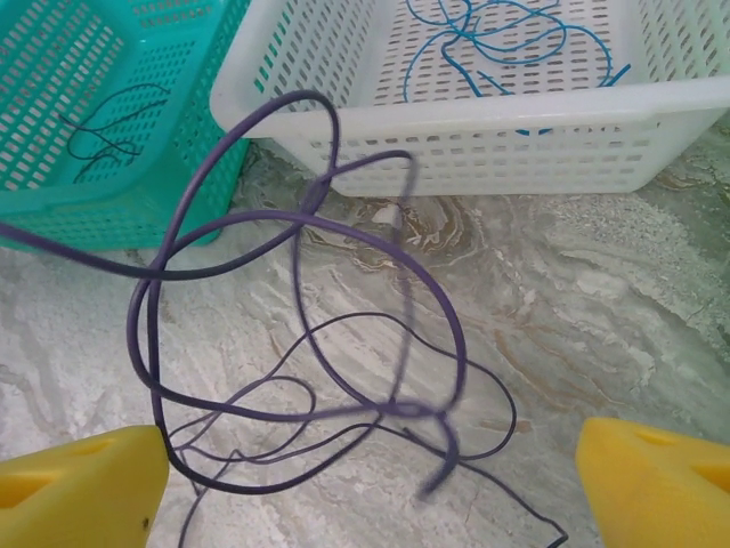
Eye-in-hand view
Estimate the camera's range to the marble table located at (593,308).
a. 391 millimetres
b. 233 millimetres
b
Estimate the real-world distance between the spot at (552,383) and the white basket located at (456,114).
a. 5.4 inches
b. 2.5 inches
a
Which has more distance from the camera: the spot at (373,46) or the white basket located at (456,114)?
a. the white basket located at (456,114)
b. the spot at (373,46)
b
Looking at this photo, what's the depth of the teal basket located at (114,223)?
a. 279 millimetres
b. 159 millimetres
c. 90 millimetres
a
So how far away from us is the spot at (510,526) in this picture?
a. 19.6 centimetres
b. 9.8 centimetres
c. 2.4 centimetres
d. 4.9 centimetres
a
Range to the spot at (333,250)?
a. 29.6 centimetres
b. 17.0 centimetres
a
